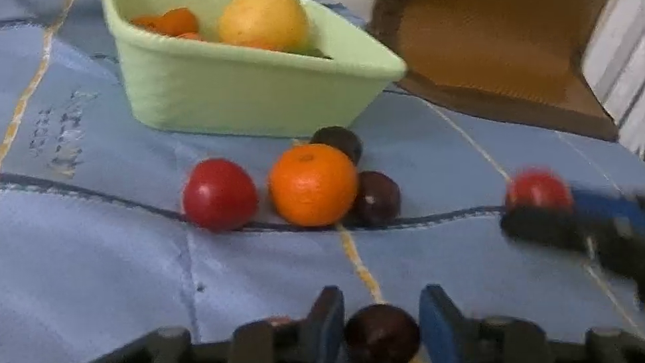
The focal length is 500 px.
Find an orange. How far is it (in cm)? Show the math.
Location: (313, 184)
Edge pixels: (269, 185), (358, 185)
Apparent span = 358 - 269 = 89 px
Actual span: about 3.8 cm
Depth = focal length * actual span / apparent span = 500 * 3.8 / 89 = 21.3 cm
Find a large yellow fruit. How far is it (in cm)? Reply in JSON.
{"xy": [269, 19], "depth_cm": 30.8}
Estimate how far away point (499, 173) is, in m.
0.345
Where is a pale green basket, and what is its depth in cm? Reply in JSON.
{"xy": [180, 85], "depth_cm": 21.1}
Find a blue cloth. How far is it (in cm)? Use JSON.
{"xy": [92, 261], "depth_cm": 14.8}
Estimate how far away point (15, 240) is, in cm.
13.7
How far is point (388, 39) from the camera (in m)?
0.489
